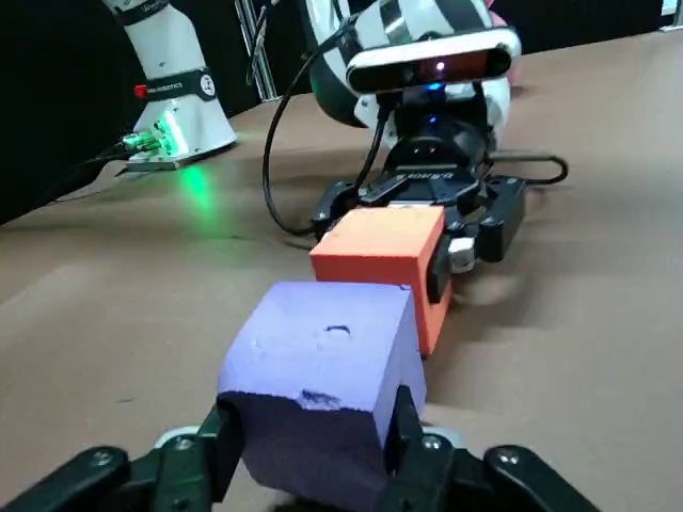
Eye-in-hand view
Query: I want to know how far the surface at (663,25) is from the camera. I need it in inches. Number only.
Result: 41.7
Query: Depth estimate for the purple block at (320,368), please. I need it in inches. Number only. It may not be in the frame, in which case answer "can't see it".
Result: 4.9
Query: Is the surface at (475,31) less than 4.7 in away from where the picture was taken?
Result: no
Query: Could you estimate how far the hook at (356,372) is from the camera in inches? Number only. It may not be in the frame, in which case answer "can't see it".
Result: can't see it
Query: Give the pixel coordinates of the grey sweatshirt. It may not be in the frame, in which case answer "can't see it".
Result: can't see it
